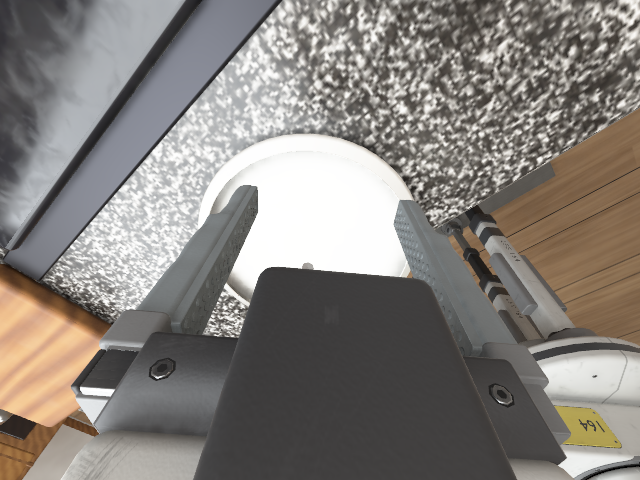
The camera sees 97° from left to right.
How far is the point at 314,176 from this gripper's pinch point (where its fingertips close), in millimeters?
150

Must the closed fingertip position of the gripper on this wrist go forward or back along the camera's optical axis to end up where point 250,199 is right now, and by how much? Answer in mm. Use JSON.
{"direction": "back", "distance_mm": 20}

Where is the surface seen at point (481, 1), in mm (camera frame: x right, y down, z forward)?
(130, -192, 230)

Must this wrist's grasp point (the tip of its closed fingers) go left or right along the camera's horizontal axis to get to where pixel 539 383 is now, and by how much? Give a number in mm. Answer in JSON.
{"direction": "right", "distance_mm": 51}

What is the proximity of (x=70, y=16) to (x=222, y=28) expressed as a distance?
0.118 metres

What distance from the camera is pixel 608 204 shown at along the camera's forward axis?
1324 mm

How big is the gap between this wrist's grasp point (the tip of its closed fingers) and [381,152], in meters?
0.159

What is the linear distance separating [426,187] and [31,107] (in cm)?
39.5

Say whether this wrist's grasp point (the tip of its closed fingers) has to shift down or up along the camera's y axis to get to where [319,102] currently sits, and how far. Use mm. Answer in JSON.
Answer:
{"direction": "up", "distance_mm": 111}

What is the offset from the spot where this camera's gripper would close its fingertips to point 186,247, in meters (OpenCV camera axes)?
(-0.054, 0.023, -0.061)

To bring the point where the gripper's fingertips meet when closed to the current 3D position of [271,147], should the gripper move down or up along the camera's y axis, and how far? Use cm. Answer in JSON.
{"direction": "up", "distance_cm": 7.0}

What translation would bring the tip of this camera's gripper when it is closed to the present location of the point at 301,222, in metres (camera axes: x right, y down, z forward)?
(-0.027, -0.001, 0.173)

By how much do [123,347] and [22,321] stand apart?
514 mm

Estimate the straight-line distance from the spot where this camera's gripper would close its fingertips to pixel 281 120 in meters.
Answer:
0.157

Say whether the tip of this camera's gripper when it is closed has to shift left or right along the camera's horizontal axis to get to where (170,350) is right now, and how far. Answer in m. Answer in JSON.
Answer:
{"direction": "left", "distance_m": 0.035}

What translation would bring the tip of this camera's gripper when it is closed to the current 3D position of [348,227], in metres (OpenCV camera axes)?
(0.030, 0.005, 0.175)

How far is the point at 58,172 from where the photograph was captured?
0.299m

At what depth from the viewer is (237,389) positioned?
0.032m

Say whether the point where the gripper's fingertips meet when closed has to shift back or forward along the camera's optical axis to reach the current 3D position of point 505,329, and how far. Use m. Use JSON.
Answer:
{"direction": "back", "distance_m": 0.082}

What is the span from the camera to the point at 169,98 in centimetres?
27.0
